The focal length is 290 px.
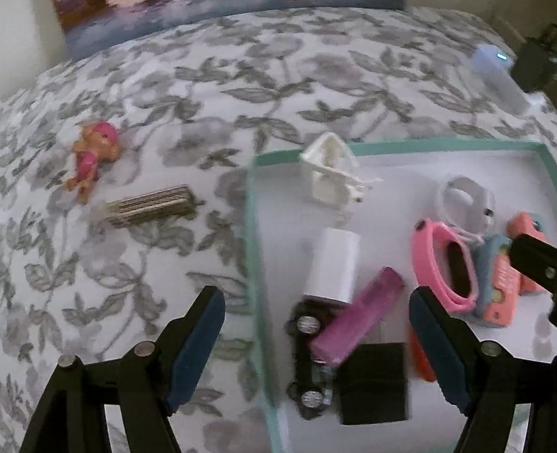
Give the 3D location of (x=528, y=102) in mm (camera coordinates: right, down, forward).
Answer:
(298, -150, 231)

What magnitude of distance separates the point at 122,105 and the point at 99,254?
188mm

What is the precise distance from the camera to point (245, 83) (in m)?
0.292

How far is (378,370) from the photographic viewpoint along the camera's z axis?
15.0 centimetres

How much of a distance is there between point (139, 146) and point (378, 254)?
0.251 meters

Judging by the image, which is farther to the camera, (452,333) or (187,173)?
(187,173)

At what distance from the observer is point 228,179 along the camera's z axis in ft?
0.807

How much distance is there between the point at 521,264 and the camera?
4.28 inches

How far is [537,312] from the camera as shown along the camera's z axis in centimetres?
16.7

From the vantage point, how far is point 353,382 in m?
0.149

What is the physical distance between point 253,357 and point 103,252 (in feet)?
0.532

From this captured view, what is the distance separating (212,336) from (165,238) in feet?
0.488

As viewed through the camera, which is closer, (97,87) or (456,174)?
(456,174)

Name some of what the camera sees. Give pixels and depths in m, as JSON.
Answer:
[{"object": "ribbed metal bar", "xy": [150, 203], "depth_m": 0.221}, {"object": "black block", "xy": [376, 383], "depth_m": 0.147}, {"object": "purple lighter", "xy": [357, 322], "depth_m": 0.161}, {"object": "toy car", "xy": [309, 362], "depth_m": 0.156}, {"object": "little doll", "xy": [94, 158], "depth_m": 0.240}, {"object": "white charger", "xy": [333, 267], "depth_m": 0.163}]

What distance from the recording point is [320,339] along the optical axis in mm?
152

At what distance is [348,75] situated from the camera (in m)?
0.286

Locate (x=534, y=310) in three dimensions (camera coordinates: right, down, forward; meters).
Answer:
(0.213, 0.077, 0.168)
